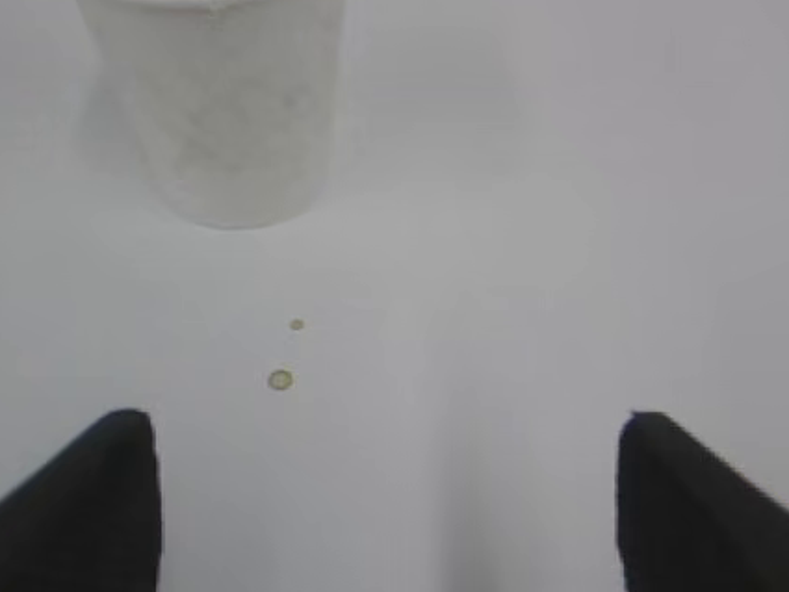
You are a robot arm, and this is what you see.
Is the paper cup seen at (210, 30) further left than the gripper is?
yes
How far is the paper cup seen at (210, 30) beyond where the jaws currently end, along the gripper axis?
about 11.0 cm
Measure how far the paper cup seen at (210, 30) sits above or below the gripper's centerline in the wrist view.
up by 4.3 cm
